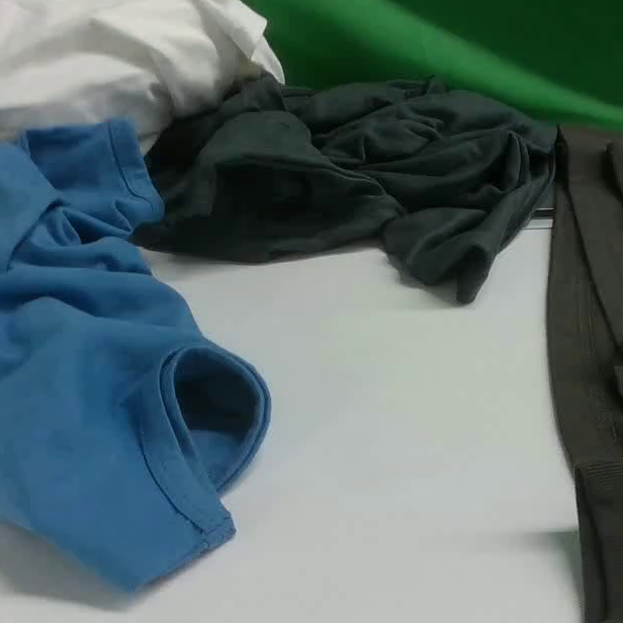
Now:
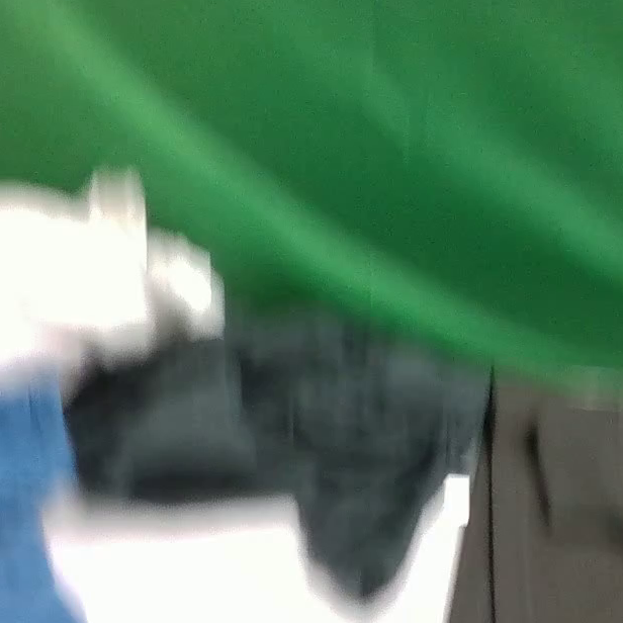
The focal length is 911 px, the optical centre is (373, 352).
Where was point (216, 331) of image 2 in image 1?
[278, 82]
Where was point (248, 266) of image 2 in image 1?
[301, 44]
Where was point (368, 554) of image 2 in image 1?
[455, 248]
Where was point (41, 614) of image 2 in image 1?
[140, 284]
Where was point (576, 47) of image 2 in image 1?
out of view
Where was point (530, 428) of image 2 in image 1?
[604, 168]
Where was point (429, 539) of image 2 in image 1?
[515, 246]
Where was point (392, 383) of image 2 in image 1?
[456, 111]
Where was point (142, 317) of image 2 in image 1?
[204, 48]
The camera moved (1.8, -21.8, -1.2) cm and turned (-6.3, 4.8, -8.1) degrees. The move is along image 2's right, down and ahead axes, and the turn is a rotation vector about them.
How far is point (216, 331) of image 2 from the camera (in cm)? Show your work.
In image 1: (278, 82)
Lens distortion: small
Corrected for the turn = (278, 82) rotated by (6.3, -4.8, 8.1) degrees = (243, -52)
Parallax in y = -52 − 331 = -383 px
Pixels from centre = -52 − 352 = -404 px
Depth = (focal length × move down − pixels from centre × move ahead) ÷ parallax = (911 × (-21.8) − (-404) × (-1.2)) ÷ (-383) = (-19859.8 − 484.8) ÷ (-383) = -20344.6 ÷ (-383) = 53.1 cm
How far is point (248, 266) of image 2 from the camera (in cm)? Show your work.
In image 1: (301, 44)
Lens distortion: small
Corrected for the turn = (301, 44) rotated by (6.3, -4.8, 8.1) degrees = (273, -89)
Parallax in y = -89 − 266 = -355 px
Pixels from centre = -89 − 352 = -441 px
Depth = (focal length × move down − pixels from centre × move ahead) ÷ parallax = (911 × (-21.8) − (-441) × (-1.2)) ÷ (-355) = (-19859.8 − 529.2) ÷ (-355) = -20389 ÷ (-355) = 57.4 cm
